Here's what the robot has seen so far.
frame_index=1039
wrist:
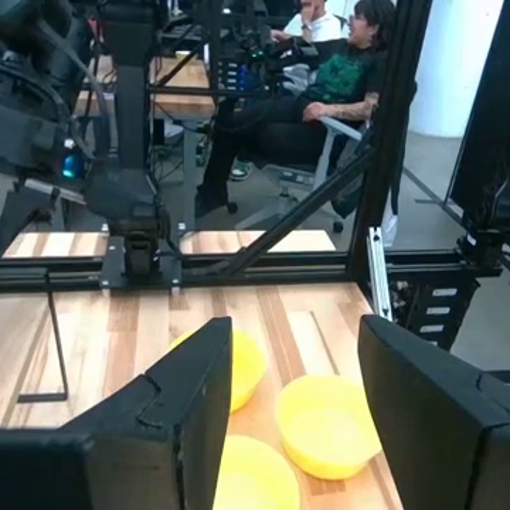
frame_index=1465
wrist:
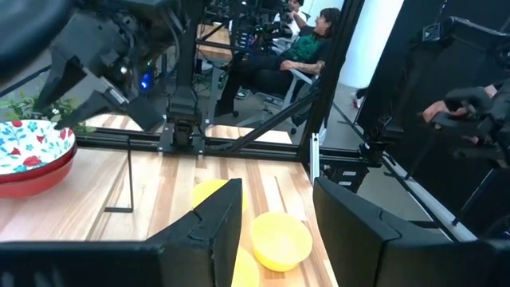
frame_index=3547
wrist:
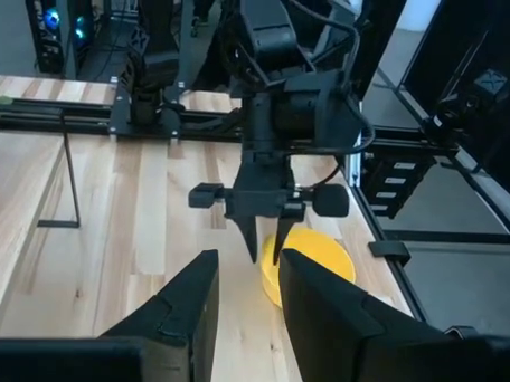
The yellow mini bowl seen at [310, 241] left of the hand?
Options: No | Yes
No
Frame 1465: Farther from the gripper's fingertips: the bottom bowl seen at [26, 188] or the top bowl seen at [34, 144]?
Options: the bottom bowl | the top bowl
the top bowl
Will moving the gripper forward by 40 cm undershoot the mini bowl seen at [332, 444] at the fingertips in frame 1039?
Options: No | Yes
No
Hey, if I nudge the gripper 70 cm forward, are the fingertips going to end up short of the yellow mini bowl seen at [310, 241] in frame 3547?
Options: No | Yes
No
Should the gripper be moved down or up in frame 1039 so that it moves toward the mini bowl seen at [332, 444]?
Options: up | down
down
